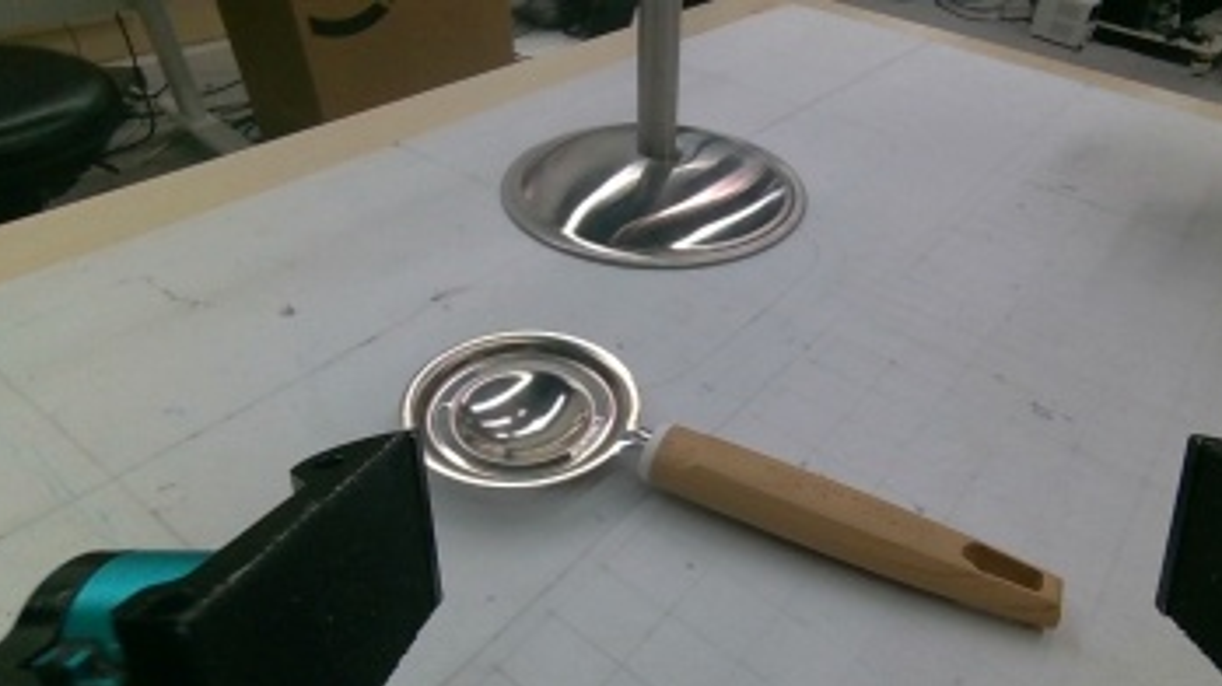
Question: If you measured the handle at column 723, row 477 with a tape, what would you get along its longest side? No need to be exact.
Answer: 12 cm

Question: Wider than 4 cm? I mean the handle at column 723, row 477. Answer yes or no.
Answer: No

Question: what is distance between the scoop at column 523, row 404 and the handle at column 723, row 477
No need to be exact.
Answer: 7 cm

